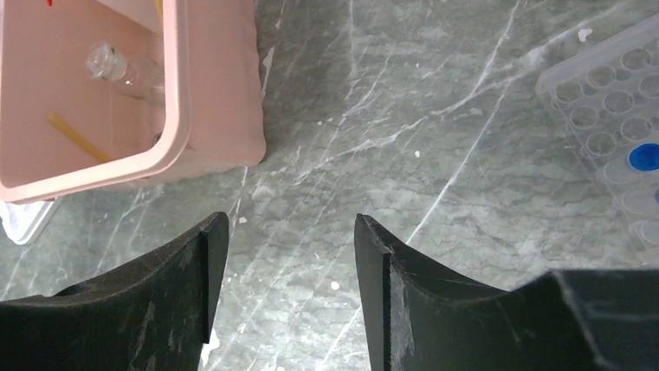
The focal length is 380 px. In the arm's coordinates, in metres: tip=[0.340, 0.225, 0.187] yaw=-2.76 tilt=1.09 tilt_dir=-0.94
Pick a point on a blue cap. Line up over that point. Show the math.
Blue cap: pixel (646, 158)
Spot straight below the gripper: (394, 230)
Offset right in the picture: about 0.142 m
Offset up in the picture: about 0.030 m
Picture right, in the arm's axes = (cos(yaw), sin(yaw)) = (cos(-2.76), sin(-2.76)) = (-0.928, -0.372)
Picture up, in the arm's axes = (-sin(yaw), cos(yaw)) = (0.372, -0.928)
Move = offset right * picture right + offset up * picture up = 0.142 * (-0.928, -0.372) + 0.030 * (0.372, -0.928) = (-0.121, -0.081) m
Target = tip + move = (0.340, 0.225) + (-0.121, -0.081) = (0.219, 0.144) m
Length of the move = sqrt((-0.121)^2 + (-0.081)^2) = 0.146 m
Lined up already (within 0.02 m)? 0.146 >= 0.02, so no
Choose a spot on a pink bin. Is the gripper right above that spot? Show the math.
Pink bin: pixel (208, 125)
Spot straight below the gripper: (394, 230)
Offset right in the picture: about -0.104 m
Offset up in the picture: about 0.072 m
Picture right, in the arm's axes = (cos(yaw), sin(yaw)) = (cos(-2.76), sin(-2.76)) = (-0.928, -0.372)
Picture up, in the arm's axes = (-sin(yaw), cos(yaw)) = (0.372, -0.928)
Move = offset right * picture right + offset up * picture up = -0.104 * (-0.928, -0.372) + 0.072 * (0.372, -0.928) = (0.123, -0.028) m
Target = tip + move = (0.340, 0.225) + (0.123, -0.028) = (0.463, 0.197) m
Length of the move = sqrt(0.123^2 + (-0.028)^2) = 0.126 m
Lined up (within 0.02 m)? 0.126 >= 0.02, so no
